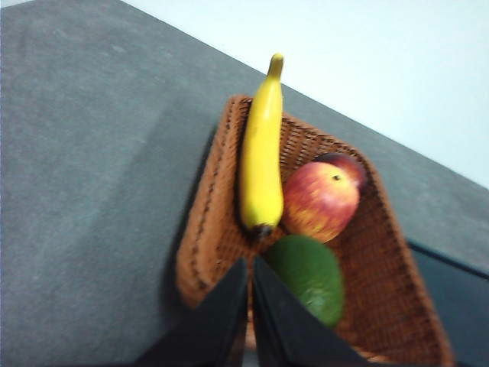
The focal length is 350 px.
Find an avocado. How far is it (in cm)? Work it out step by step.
Location: (312, 277)
Opposite edges: (282, 238), (342, 308)
Apparent size = sqrt((342 - 282)**2 + (308 - 238)**2) = 92 px
True size ~ 6.3 cm
Distance = focal length * true size / apparent size = 350 * 6.3 / 92 = 24.0 cm
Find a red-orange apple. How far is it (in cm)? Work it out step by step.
Location: (321, 200)
Opposite edges: (283, 189), (353, 211)
Apparent size = sqrt((353 - 283)**2 + (211 - 189)**2) = 73 px
True size ~ 6.5 cm
Distance = focal length * true size / apparent size = 350 * 6.5 / 73 = 31.2 cm
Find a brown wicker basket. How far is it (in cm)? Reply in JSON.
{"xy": [205, 229], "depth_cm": 21.2}
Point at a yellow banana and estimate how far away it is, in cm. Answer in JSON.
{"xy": [261, 164], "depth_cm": 32.1}
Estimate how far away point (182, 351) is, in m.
0.07
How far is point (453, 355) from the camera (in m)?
0.33
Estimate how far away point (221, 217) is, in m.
0.28
